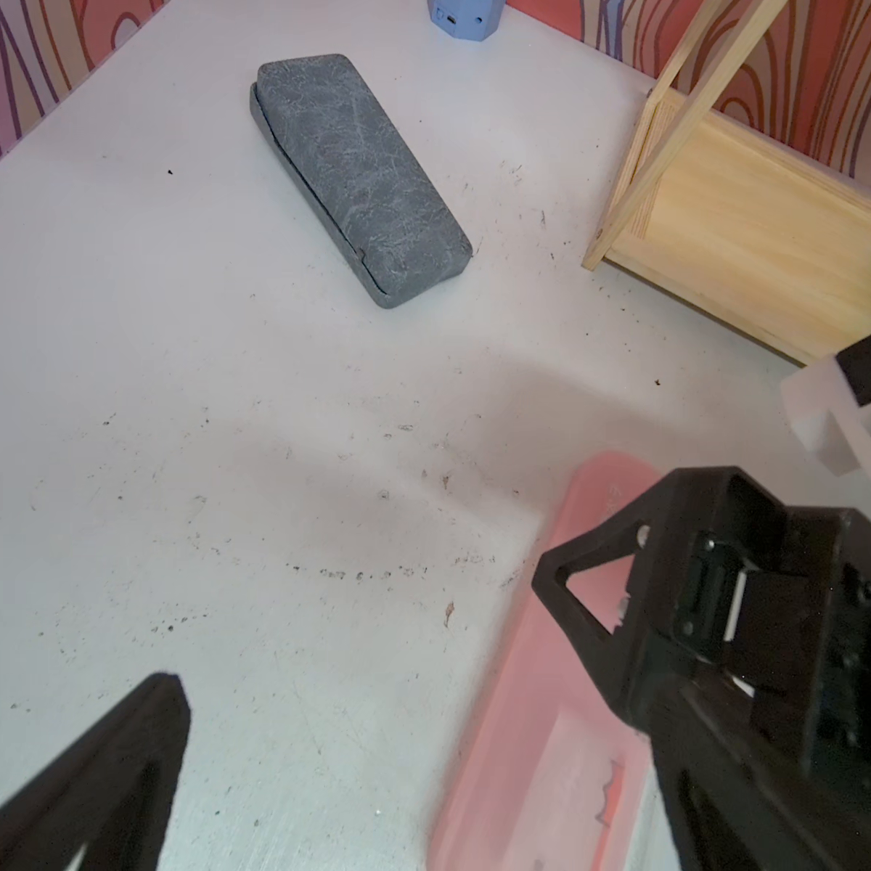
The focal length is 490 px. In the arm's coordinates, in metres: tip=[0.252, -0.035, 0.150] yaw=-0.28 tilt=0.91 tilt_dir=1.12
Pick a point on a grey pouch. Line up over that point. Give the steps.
Grey pouch: at (345, 155)
Where the gripper would land: (360, 680)
Error right in the picture ≈ -0.024 m
Error up in the picture ≈ 0.262 m
Picture right, in the arm's axes = (cos(yaw), sin(yaw)) = (cos(-0.28), sin(-0.28)) = (0.961, -0.276)
Picture up, in the arm's axes = (-sin(yaw), cos(yaw)) = (0.276, 0.961)
Move = error right * picture right + error up * picture up = -0.024 * (0.961, -0.276) + 0.262 * (0.276, 0.961) = (0.049, 0.258) m
Target = tip + move = (0.252, -0.035) + (0.049, 0.258) = (0.301, 0.223) m
Length of the move = sqrt(0.049^2 + 0.258^2) = 0.263 m
Lined up to begin with (within 0.02 m)? 0.263 >= 0.02, so no
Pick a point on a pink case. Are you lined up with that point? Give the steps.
Pink case: at (544, 796)
Where the gripper would land: (360, 680)
Error right in the picture ≈ 0.085 m
Error up in the picture ≈ -0.044 m
Picture right, in the arm's axes = (cos(yaw), sin(yaw)) = (cos(-0.28), sin(-0.28)) = (0.961, -0.276)
Picture up, in the arm's axes = (-sin(yaw), cos(yaw)) = (0.276, 0.961)
Move = error right * picture right + error up * picture up = 0.085 * (0.961, -0.276) + (-0.044) * (0.276, 0.961) = (0.070, -0.066) m
Target = tip + move = (0.252, -0.035) + (0.070, -0.066) = (0.322, -0.101) m
Length of the move = sqrt(0.070^2 + (-0.066)^2) = 0.096 m
Lined up (within 0.02 m)? 0.096 >= 0.02, so no
